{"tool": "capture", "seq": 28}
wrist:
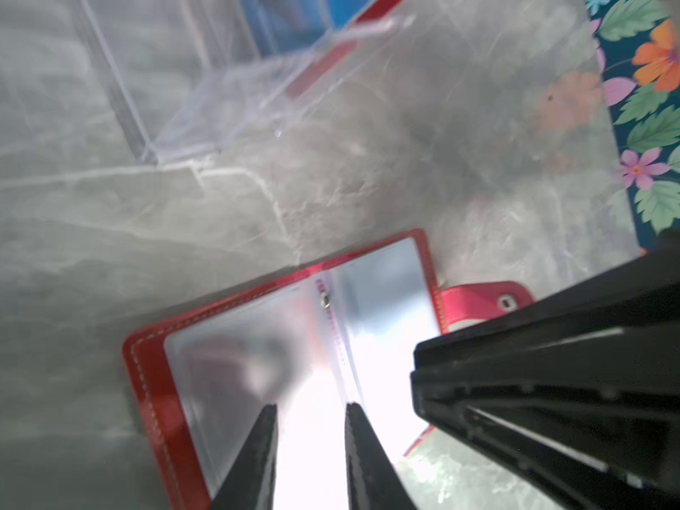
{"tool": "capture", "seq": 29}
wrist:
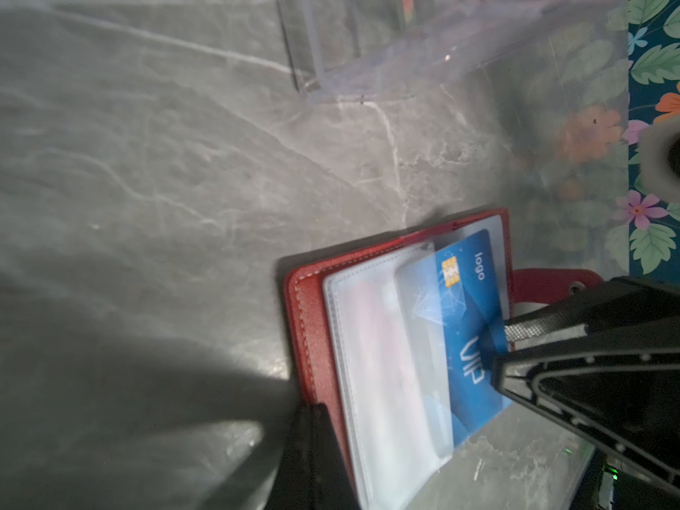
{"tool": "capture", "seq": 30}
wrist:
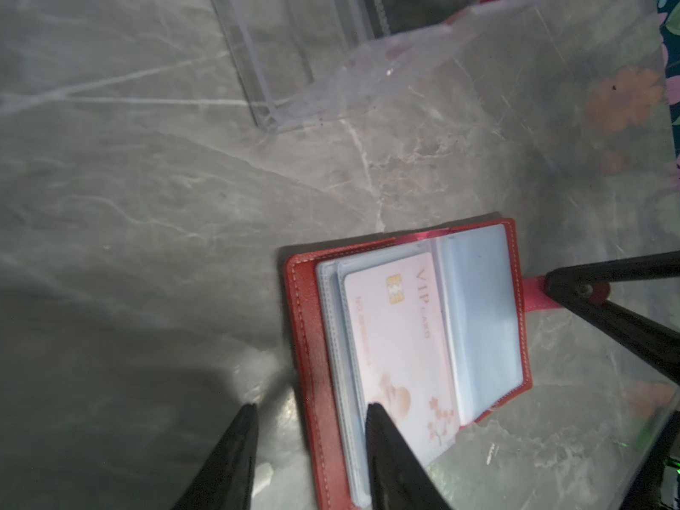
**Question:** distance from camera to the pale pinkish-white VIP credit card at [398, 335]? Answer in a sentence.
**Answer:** The photo places the pale pinkish-white VIP credit card at [398, 335] at a depth of 13.5 cm.

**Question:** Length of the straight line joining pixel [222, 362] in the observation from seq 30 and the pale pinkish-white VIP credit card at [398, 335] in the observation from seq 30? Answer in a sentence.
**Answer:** The actual distance between pixel [222, 362] in the observation from seq 30 and the pale pinkish-white VIP credit card at [398, 335] in the observation from seq 30 is close to 7.8 cm.

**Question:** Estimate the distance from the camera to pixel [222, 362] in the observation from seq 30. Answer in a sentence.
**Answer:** From the lens, pixel [222, 362] in the observation from seq 30 is about 10.2 cm away.

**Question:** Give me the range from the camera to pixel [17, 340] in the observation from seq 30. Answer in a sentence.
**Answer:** The camera sees pixel [17, 340] in the observation from seq 30 at a depth of 7.3 cm.

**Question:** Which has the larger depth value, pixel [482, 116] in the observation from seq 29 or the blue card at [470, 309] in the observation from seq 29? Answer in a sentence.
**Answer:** Given pixel [482, 116] in the observation from seq 29 and the blue card at [470, 309] in the observation from seq 29, the farther one from the lens is pixel [482, 116] in the observation from seq 29.

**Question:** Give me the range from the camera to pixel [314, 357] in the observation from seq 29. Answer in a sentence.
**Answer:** In camera coordinates, pixel [314, 357] in the observation from seq 29 has a depth of 9.5 cm.

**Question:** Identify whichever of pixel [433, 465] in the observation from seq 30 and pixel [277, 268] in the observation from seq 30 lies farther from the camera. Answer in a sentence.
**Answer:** As for pixel [433, 465] in the observation from seq 30 and pixel [277, 268] in the observation from seq 30, the farther away is pixel [433, 465] in the observation from seq 30.

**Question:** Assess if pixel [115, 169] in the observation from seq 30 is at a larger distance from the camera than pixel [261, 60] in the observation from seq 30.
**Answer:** No.

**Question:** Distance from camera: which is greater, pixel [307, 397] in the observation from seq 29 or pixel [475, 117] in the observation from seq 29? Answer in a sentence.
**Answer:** Looking at pixel [307, 397] in the observation from seq 29 and pixel [475, 117] in the observation from seq 29, the one further back is pixel [475, 117] in the observation from seq 29.

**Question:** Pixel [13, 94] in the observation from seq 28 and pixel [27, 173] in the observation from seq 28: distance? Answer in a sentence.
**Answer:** The straight-line distance between pixel [13, 94] in the observation from seq 28 and pixel [27, 173] in the observation from seq 28 is 2.4 cm.

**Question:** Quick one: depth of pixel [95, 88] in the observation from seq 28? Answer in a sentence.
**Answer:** The camera depth at pixel [95, 88] in the observation from seq 28 is 9.6 cm.

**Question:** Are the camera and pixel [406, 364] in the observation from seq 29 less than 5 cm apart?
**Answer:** No.

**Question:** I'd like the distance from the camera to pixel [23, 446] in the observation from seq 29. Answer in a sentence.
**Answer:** The camera sees pixel [23, 446] in the observation from seq 29 at a depth of 5.5 cm.

